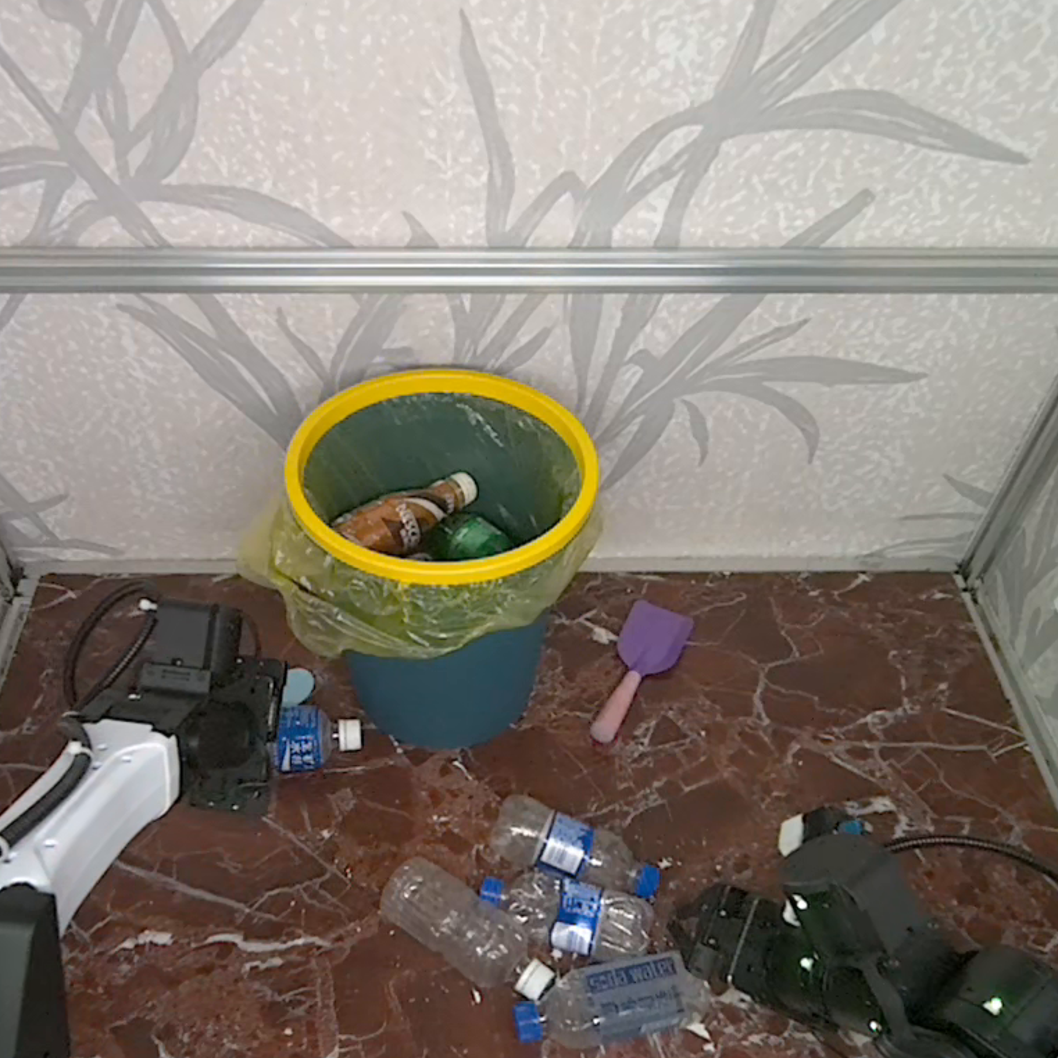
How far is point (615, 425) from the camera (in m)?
1.14
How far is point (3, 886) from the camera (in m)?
0.48
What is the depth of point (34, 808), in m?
0.55
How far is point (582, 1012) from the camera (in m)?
0.85
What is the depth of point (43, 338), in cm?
104.1
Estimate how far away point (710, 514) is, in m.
1.24
